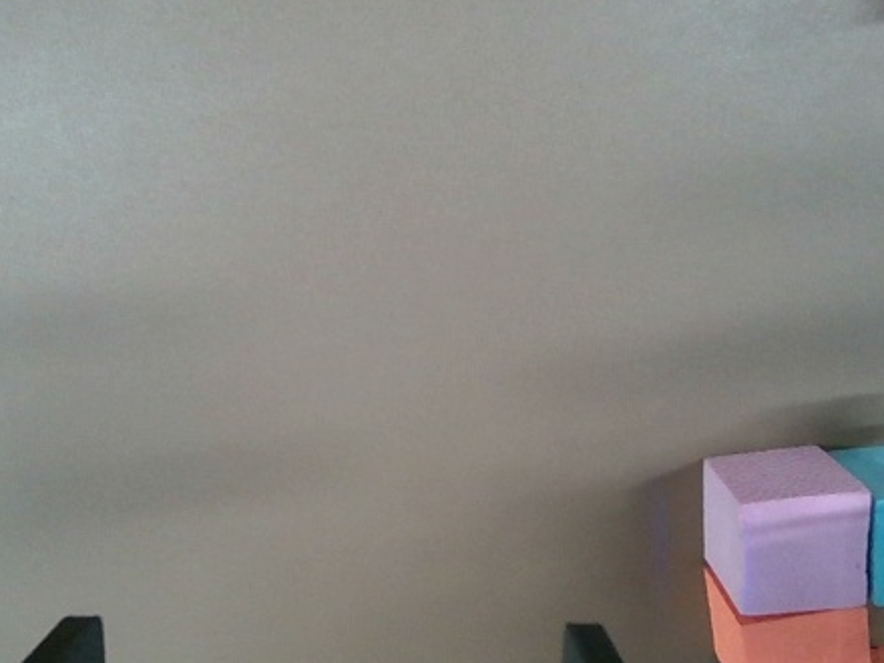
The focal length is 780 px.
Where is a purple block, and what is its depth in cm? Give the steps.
Pixel: (786, 511)
Opposite edges: (706, 537), (868, 524)
Size in pixels = sqrt((868 - 706)^2 + (537 - 524)^2) = 163 px
True size: about 7.9 cm
Depth = focal length * true size / size in pixels = 780 * 7.9 / 163 = 37.8 cm
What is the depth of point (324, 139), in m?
0.394
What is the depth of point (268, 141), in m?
0.397
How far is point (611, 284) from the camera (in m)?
0.404
